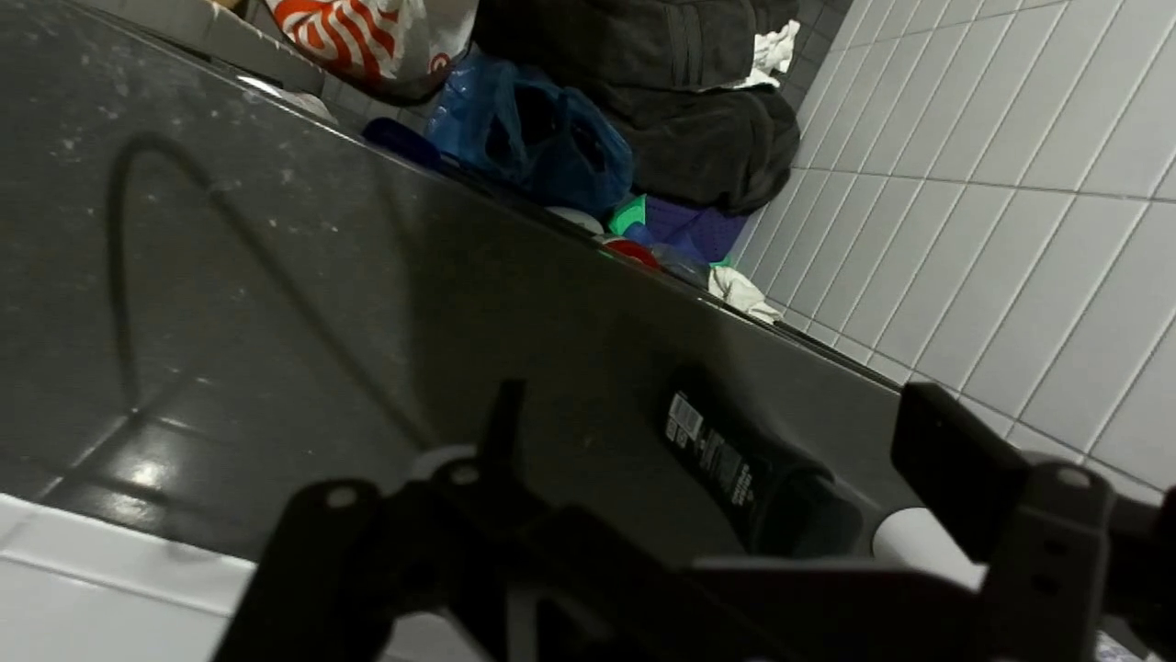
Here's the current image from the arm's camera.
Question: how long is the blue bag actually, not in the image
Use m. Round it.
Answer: 0.35

